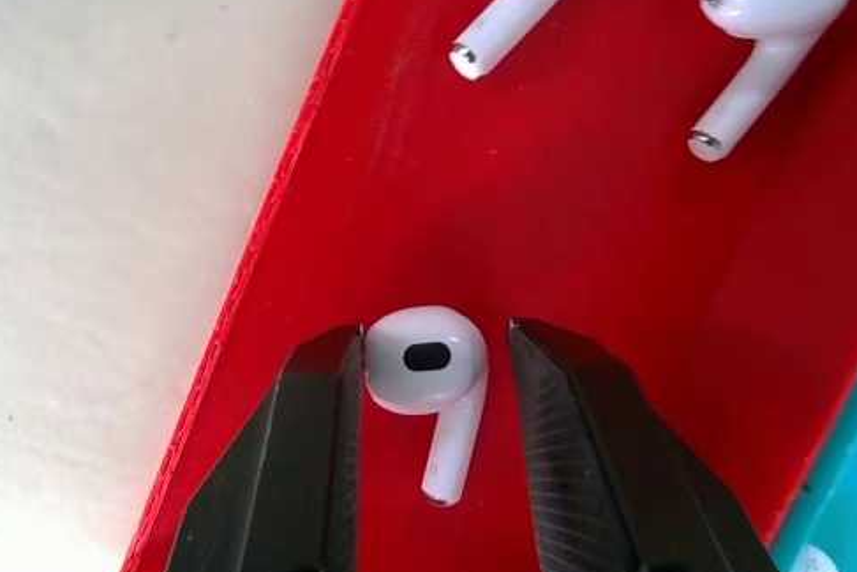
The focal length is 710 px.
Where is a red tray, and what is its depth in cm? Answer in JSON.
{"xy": [540, 189], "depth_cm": 10.9}
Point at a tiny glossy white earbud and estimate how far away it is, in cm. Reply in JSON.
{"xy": [425, 353], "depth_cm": 10.0}
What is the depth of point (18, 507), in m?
0.112
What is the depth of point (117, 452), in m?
0.112
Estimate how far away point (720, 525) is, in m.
0.061
